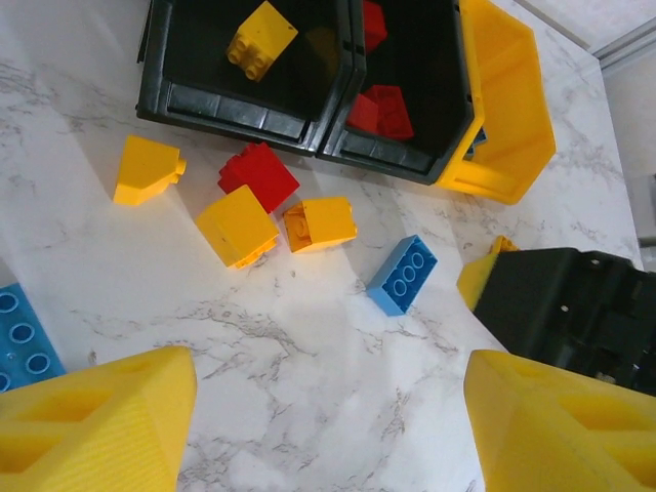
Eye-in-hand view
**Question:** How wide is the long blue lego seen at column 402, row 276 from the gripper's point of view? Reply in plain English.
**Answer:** The span of the long blue lego seen at column 402, row 276 from edge to edge is 0.037m.

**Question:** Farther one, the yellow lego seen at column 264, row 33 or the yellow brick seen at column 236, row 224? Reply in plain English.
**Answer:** Measured from the camera, the farther of the yellow lego seen at column 264, row 33 and the yellow brick seen at column 236, row 224 is the yellow lego.

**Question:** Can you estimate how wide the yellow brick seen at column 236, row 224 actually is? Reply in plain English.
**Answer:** To fit around the yellow brick seen at column 236, row 224, the fingers should spread 0.040m.

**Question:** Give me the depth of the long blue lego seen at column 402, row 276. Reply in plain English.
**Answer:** Judging by eye, the long blue lego seen at column 402, row 276 is 0.321m from the camera.

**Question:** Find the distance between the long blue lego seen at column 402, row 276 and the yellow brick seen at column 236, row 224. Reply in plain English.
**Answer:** Measured in 3D, the distance from the long blue lego seen at column 402, row 276 to the yellow brick seen at column 236, row 224 is 0.143m.

